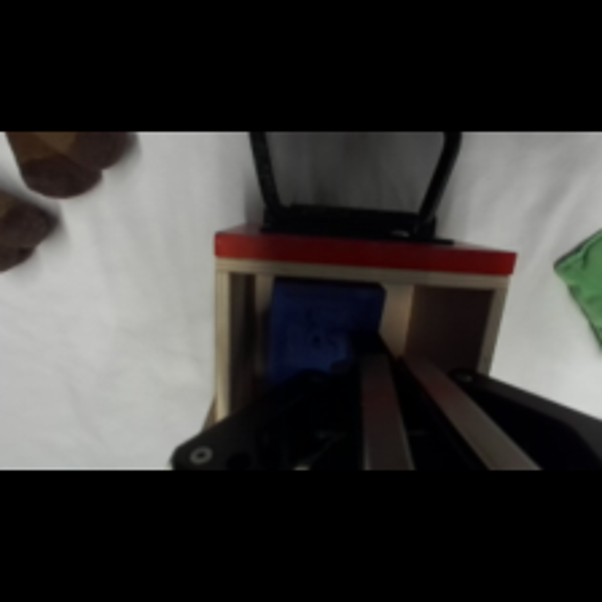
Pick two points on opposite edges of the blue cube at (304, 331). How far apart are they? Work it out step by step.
Physical size: about 5.3 cm
Edge pixels: (267, 331), (374, 331)
Apparent size = 374 - 267 = 107 px
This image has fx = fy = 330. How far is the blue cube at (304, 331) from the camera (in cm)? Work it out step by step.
Distance from the camera = focal length * physical size / apparent size = 330 * 5.3 / 107 = 16.3 cm
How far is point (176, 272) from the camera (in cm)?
21.6
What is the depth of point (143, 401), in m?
0.255
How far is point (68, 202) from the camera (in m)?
0.200
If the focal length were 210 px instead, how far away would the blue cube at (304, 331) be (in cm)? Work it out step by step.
Distance from the camera = focal length * physical size / apparent size = 210 * 5.3 / 107 = 10.4 cm
